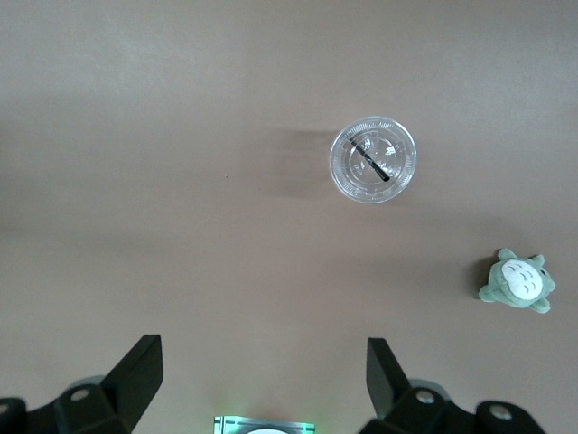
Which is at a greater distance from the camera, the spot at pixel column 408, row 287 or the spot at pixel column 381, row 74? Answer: the spot at pixel column 408, row 287
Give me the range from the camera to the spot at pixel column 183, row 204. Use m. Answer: 0.556 m
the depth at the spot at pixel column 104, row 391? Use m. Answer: 0.112 m
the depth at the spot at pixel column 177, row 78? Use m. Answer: 0.504 m
